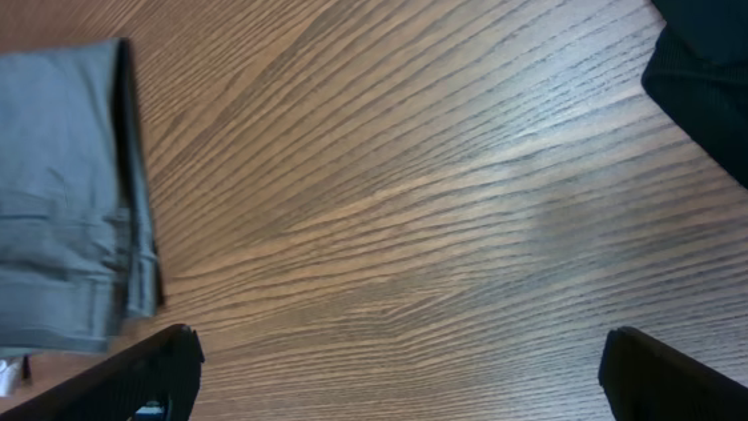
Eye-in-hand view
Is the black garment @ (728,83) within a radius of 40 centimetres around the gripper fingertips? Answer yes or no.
yes
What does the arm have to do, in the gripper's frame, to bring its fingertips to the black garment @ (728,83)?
right 13.5 centimetres, then up 3.8 centimetres, then forward 10.9 centimetres
